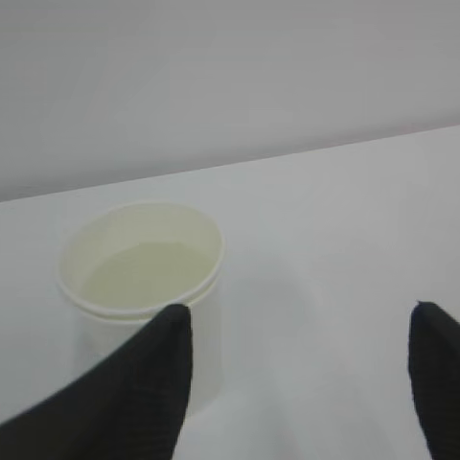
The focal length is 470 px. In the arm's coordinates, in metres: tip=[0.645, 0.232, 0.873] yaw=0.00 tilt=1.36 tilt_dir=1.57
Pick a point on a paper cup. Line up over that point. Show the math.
Paper cup: pixel (143, 278)
Going straight down, the gripper lands: below the picture
Offset right in the picture ≈ -0.070 m
Offset up in the picture ≈ 0.081 m
Picture right, in the arm's axes = (cos(yaw), sin(yaw)) = (cos(0.00), sin(0.00)) = (1.000, 0.000)
Picture up, in the arm's axes = (-sin(yaw), cos(yaw)) = (0.000, 1.000)
Move = offset right × picture right + offset up × picture up = -0.070 × (1.000, 0.000) + 0.081 × (0.000, 1.000) = (-0.070, 0.081) m
Target = tip + move = (0.645, 0.232) + (-0.070, 0.081) = (0.575, 0.313) m
Length of the move = √((-0.070)² + 0.081²) = 0.107 m
Lined up before the move (within 0.02 m)? 0.107 ≥ 0.02, so no
